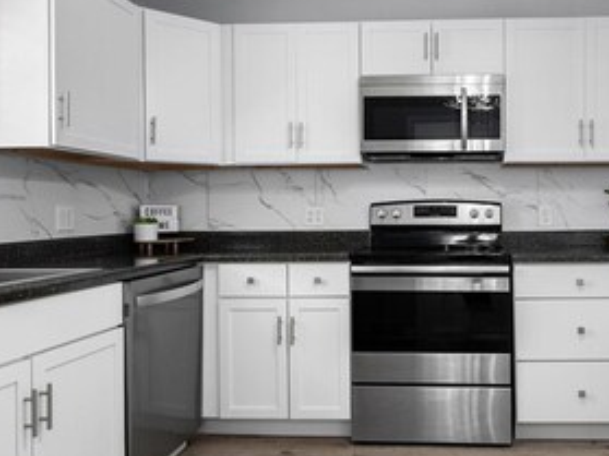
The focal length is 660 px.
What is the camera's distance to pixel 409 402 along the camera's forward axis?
3167mm

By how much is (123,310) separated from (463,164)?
2.01 m

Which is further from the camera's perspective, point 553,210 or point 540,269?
point 553,210

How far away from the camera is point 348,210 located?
388 cm

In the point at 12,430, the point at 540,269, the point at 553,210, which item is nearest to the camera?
the point at 12,430

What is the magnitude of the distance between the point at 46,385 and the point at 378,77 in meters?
2.15

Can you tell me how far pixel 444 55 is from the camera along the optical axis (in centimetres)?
346

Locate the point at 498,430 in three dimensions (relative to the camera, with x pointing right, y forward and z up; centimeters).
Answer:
(94, 305, -98)

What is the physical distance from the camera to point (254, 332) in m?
3.38

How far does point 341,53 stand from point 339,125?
0.39 m

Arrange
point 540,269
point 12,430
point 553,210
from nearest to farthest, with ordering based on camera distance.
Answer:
point 12,430, point 540,269, point 553,210

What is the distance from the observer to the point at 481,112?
3.33 m

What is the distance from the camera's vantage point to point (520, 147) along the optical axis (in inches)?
133

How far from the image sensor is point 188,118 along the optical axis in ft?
11.9

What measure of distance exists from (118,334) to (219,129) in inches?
56.5

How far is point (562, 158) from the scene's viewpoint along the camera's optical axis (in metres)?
3.33

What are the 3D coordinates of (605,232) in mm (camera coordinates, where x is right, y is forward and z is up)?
(1739, 3549, -26)

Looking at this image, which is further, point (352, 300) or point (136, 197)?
point (136, 197)

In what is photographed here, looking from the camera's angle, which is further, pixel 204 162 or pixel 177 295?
pixel 204 162

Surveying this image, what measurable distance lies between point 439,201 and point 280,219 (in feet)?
3.18

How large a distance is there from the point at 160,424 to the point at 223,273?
0.78 meters

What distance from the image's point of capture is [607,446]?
298 cm

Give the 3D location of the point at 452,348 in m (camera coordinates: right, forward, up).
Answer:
(0.72, 3.10, -0.58)
